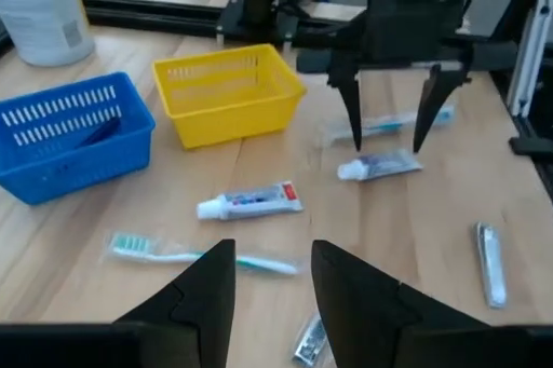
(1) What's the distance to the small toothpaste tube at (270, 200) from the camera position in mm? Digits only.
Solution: 335
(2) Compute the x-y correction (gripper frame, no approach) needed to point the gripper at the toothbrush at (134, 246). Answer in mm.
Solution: left by 105, down by 87
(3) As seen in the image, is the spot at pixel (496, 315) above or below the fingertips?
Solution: below
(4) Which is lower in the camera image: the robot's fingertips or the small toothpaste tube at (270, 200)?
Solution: the robot's fingertips
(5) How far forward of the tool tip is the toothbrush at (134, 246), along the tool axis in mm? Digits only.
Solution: 171
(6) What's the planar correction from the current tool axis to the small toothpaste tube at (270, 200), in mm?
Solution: right by 15, down by 61
